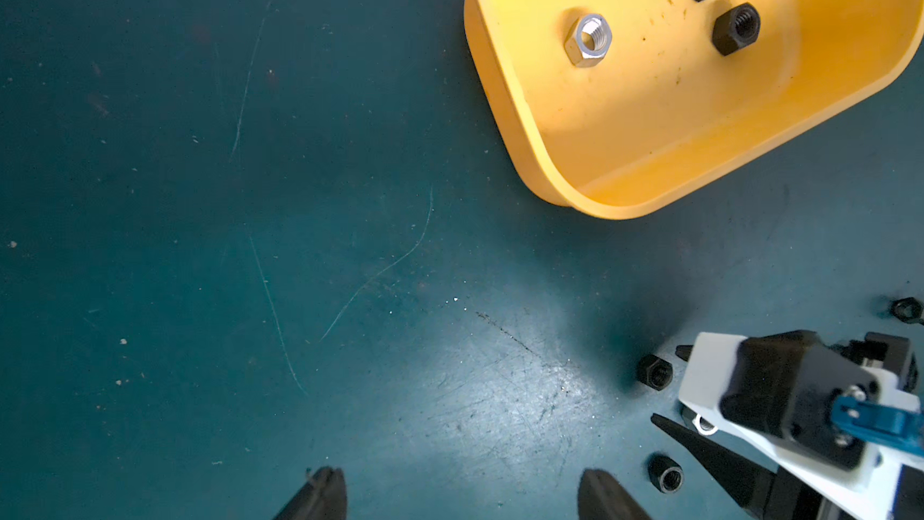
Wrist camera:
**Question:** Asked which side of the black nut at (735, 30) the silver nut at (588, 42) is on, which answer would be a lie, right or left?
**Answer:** right

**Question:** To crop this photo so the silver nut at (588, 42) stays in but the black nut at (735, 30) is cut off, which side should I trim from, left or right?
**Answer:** right

